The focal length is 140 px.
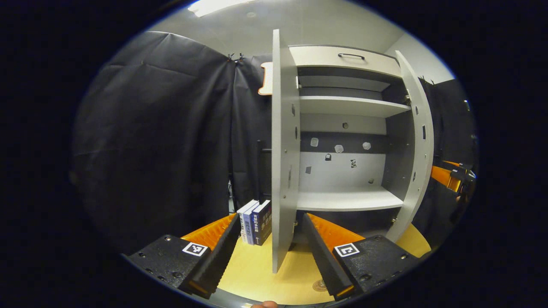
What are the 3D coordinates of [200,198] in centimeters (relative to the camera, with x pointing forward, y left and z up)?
(62.1, 39.0, -25.7)

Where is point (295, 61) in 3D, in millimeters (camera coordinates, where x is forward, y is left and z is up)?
(415, -85, 423)

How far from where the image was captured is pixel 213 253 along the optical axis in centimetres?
6.5

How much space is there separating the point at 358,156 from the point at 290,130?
20.68 inches

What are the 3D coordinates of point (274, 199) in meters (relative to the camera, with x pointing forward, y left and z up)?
(0.221, -0.002, -0.083)

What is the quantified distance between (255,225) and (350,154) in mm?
612

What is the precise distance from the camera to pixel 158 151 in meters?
0.397

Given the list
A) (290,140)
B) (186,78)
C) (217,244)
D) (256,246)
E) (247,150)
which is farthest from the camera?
(247,150)

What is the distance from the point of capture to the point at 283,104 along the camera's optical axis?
215 millimetres

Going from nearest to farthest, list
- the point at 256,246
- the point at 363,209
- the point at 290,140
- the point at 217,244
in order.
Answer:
the point at 217,244 → the point at 290,140 → the point at 363,209 → the point at 256,246

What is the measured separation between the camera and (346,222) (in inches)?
20.90

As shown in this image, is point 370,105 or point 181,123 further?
point 181,123

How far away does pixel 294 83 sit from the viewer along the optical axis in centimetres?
34.2

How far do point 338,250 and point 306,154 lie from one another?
653 millimetres

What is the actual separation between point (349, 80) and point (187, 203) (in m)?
1.034

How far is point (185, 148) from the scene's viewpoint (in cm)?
51.9

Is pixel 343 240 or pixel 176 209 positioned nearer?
pixel 343 240

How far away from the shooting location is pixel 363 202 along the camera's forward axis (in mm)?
418

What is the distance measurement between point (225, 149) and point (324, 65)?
68.5cm

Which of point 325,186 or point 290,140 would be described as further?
point 325,186

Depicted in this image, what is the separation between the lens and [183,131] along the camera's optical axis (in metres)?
0.499

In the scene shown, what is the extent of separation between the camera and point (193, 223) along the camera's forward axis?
0.557 metres

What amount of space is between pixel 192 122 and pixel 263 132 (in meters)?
0.406
